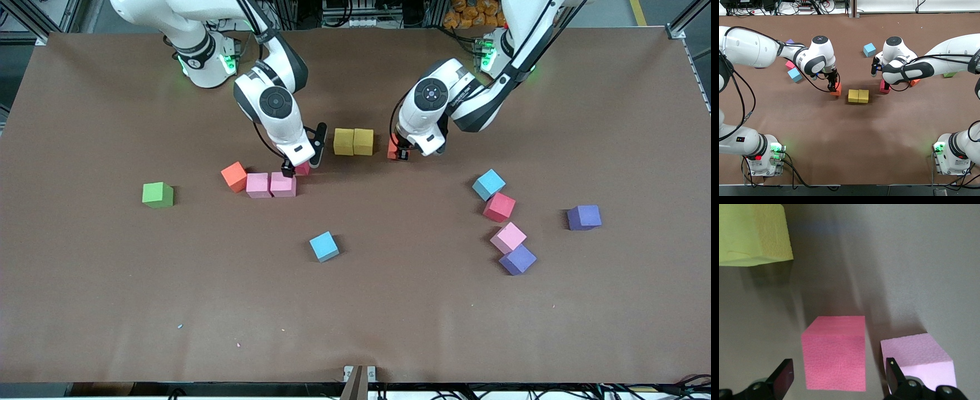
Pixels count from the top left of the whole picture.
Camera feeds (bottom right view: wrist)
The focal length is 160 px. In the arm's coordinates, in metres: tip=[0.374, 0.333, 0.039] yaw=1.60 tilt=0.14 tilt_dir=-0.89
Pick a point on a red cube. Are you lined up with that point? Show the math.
Red cube: at (834, 352)
Where the gripper would land: (840, 360)
Error right in the image: about 0.000 m
Error up in the image: about 0.022 m
Image right, in the arm's axes = (cos(yaw), sin(yaw)) = (cos(1.60), sin(1.60)) = (-0.029, 1.000)
Image up, in the arm's axes = (-sin(yaw), cos(yaw)) = (-1.000, -0.029)
Move = error right * image right + error up * image up = 0.000 * (-0.029, 1.000) + 0.022 * (-1.000, -0.029) = (-0.022, -0.001) m
New position = tip + move = (0.374, 0.333) + (-0.022, -0.001) = (0.352, 0.332) m
Length of the move = sqrt((-0.022)^2 + (-0.001)^2) = 0.022 m
Lined up (within 0.02 m)? 0.022 >= 0.02, so no
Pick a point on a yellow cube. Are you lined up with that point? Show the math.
Yellow cube: at (753, 234)
Where the gripper would land: (840, 360)
Error right in the image: about -0.068 m
Error up in the image: about 0.122 m
Image right, in the arm's axes = (cos(yaw), sin(yaw)) = (cos(1.60), sin(1.60)) = (-0.029, 1.000)
Image up, in the arm's axes = (-sin(yaw), cos(yaw)) = (-1.000, -0.029)
Move = error right * image right + error up * image up = -0.068 * (-0.029, 1.000) + 0.122 * (-1.000, -0.029) = (-0.120, -0.072) m
New position = tip + move = (0.374, 0.333) + (-0.120, -0.072) = (0.254, 0.261) m
Length of the move = sqrt((-0.120)^2 + (-0.072)^2) = 0.140 m
Lined up (within 0.02 m)? 0.140 >= 0.02, so no
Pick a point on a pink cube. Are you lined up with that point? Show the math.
Pink cube: at (917, 357)
Where the gripper would land: (840, 360)
Error right in the image: about 0.076 m
Error up in the image: about 0.010 m
Image right, in the arm's axes = (cos(yaw), sin(yaw)) = (cos(1.60), sin(1.60)) = (-0.029, 1.000)
Image up, in the arm's axes = (-sin(yaw), cos(yaw)) = (-1.000, -0.029)
Move = error right * image right + error up * image up = 0.076 * (-0.029, 1.000) + 0.010 * (-1.000, -0.029) = (-0.012, 0.076) m
New position = tip + move = (0.374, 0.333) + (-0.012, 0.076) = (0.362, 0.409) m
Length of the move = sqrt((-0.012)^2 + 0.076^2) = 0.077 m
Lined up (within 0.02 m)? 0.077 >= 0.02, so no
